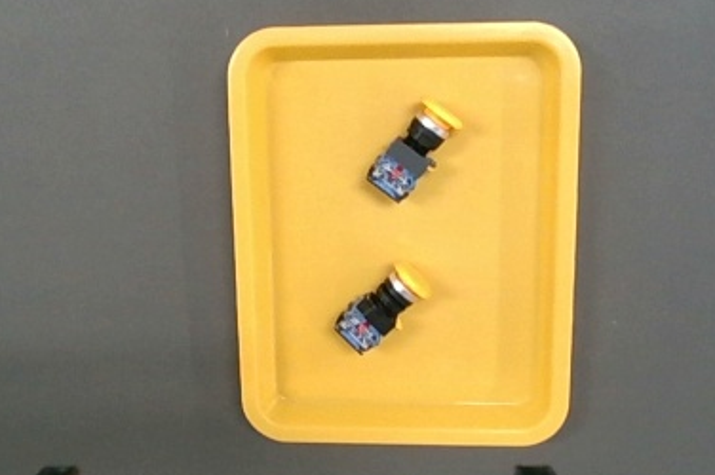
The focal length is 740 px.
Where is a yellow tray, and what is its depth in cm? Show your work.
Position in the image: (476, 367)
Edges: (404, 25), (404, 443)
Apparent size = 443 − 25 = 418 px
True size ≈ 33.0 cm
Depth = focal length × true size / apparent size = 740 × 33.0 / 418 = 58.4 cm
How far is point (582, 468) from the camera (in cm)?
62.2
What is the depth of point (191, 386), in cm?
64.2
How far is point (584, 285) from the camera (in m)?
0.595
